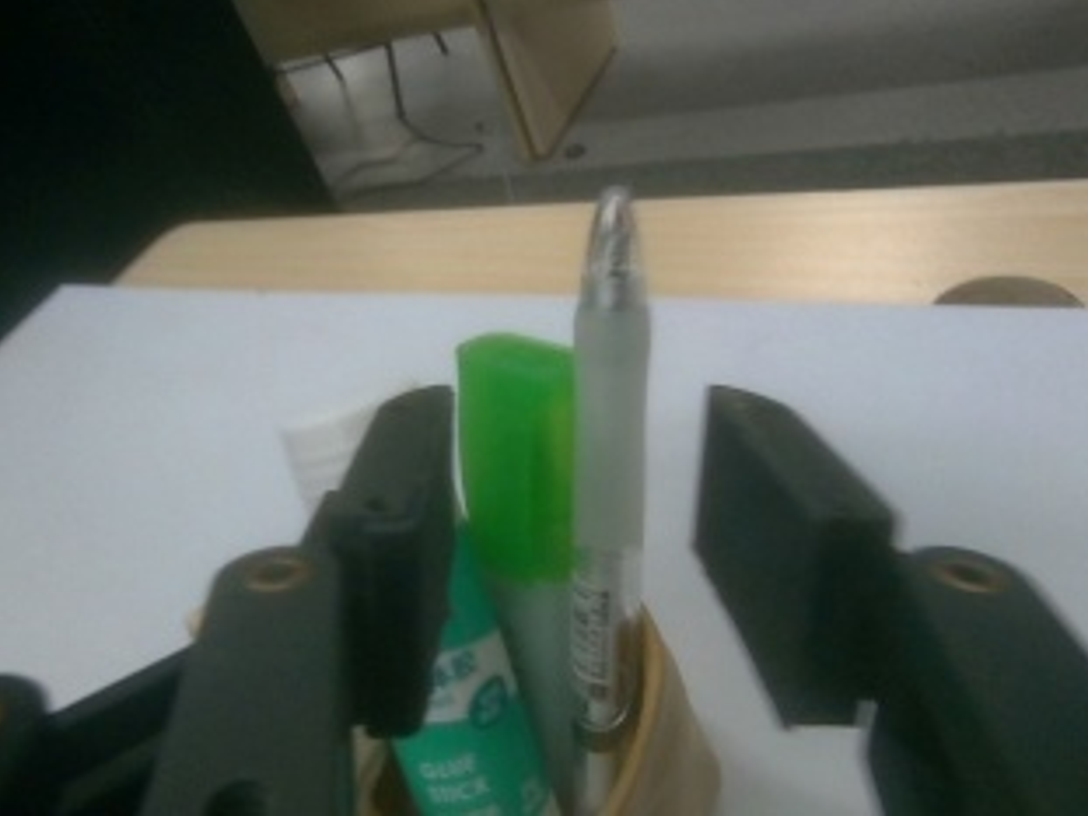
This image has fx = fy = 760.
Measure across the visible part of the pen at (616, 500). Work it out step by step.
Real size ≈ 1.1 cm
Opposite edges: (576, 500), (643, 501)
Size in pixels = √((643 - 576)² + (501 - 500)²) = 67 px
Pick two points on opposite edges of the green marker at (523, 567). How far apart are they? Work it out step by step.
Real size ≈ 1.6 cm
Opposite edges: (484, 567), (571, 567)
Size in pixels = 571 - 484 = 87 px
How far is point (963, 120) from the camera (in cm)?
139.7
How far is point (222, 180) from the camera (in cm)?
123.3
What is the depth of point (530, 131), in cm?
168.9
